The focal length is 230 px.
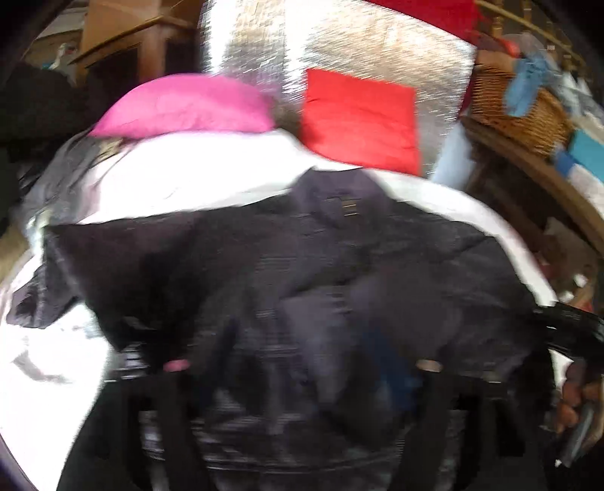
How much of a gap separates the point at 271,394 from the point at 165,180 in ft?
1.29

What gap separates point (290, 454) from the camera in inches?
4.59

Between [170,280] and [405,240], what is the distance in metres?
0.28

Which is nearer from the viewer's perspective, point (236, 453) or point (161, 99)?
point (236, 453)

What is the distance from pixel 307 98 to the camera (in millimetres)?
601

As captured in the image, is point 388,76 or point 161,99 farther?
point 388,76

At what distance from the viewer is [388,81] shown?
0.60m

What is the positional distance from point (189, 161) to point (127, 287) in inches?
12.43

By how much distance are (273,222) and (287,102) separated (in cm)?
65.2

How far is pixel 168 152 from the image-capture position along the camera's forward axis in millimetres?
355

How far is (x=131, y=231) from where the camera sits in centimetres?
16.3

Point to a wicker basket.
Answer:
[535, 131]

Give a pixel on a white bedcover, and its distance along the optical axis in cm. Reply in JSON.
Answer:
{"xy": [181, 181], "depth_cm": 36.0}

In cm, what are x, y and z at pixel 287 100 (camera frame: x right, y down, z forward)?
(-5.1, -56.9, 68.5)

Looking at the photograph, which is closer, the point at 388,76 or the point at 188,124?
the point at 188,124

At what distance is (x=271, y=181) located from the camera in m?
0.39

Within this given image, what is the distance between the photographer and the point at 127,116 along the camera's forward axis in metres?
0.28

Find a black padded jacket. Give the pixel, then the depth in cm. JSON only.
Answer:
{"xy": [302, 257], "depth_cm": 24.9}

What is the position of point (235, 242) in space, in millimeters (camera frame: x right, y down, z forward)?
(-74, -19, 252)

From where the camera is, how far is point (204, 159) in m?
0.36
